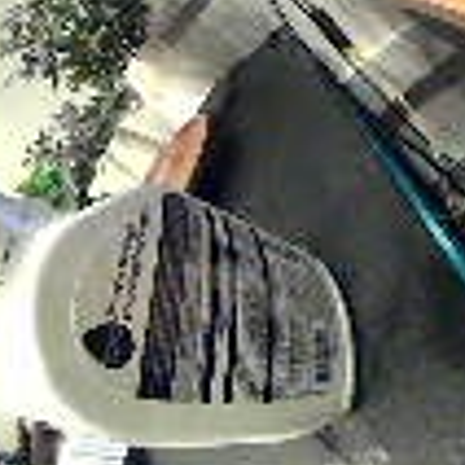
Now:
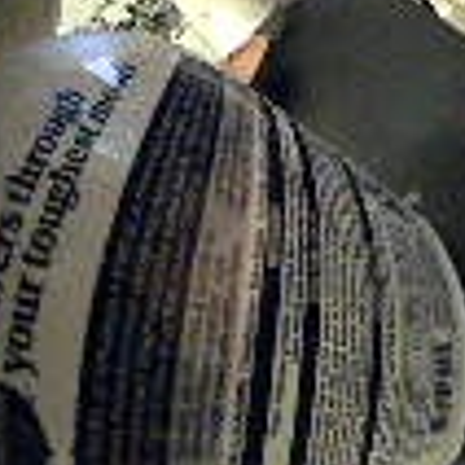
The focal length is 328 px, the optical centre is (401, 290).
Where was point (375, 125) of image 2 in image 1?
[283, 194]
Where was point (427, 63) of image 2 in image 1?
[318, 139]
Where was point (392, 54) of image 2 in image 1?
[297, 130]
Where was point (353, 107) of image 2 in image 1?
[270, 178]
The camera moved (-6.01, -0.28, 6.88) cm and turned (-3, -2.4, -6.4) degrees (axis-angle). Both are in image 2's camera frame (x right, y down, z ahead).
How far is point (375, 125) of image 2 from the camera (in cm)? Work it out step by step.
In image 1: (283, 194)
Lens distortion: too large to triangulate
Depth by eye ≈ 18.5 cm
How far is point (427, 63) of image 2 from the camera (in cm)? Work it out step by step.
In image 1: (318, 139)
Lens distortion: too large to triangulate
Depth by eye ≈ 18.2 cm
